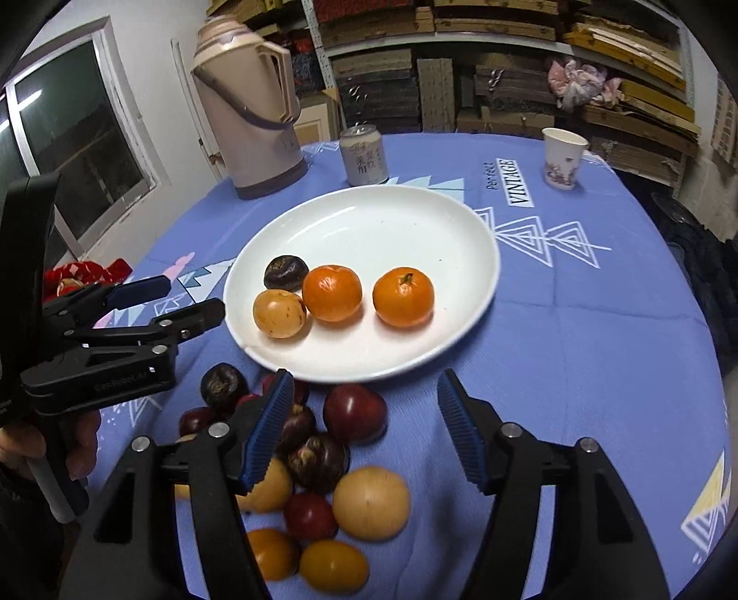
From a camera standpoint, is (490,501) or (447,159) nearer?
(490,501)

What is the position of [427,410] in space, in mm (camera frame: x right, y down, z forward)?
(43, 72, 181)

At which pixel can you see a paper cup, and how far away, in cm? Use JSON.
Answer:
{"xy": [563, 159], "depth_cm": 29.4}

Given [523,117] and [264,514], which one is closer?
[264,514]

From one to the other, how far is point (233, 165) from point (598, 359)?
0.61 meters

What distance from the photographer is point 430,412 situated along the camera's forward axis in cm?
17.9

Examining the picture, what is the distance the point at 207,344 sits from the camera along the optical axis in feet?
0.85

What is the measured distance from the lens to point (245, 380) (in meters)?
0.21

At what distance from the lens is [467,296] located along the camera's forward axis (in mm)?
218

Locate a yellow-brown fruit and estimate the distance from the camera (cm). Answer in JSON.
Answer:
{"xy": [279, 313], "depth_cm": 20.7}

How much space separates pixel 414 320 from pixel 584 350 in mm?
145

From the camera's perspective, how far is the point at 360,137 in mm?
355

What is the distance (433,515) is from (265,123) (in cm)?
54.0

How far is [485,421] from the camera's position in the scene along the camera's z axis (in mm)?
73

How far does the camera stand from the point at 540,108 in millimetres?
847

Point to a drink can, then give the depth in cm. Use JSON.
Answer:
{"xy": [365, 157], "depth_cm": 37.3}

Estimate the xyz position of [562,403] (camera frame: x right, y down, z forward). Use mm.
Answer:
(140, 70, 155)

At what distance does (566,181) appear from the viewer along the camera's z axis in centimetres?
31.7

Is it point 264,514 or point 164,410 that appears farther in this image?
point 164,410

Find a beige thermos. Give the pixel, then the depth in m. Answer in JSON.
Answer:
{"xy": [249, 106], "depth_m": 0.362}

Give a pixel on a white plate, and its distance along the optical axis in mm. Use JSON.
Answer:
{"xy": [369, 222], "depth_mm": 327}

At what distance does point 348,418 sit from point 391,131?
1.45 metres

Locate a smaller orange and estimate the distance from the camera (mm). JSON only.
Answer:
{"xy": [402, 297], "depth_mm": 197}
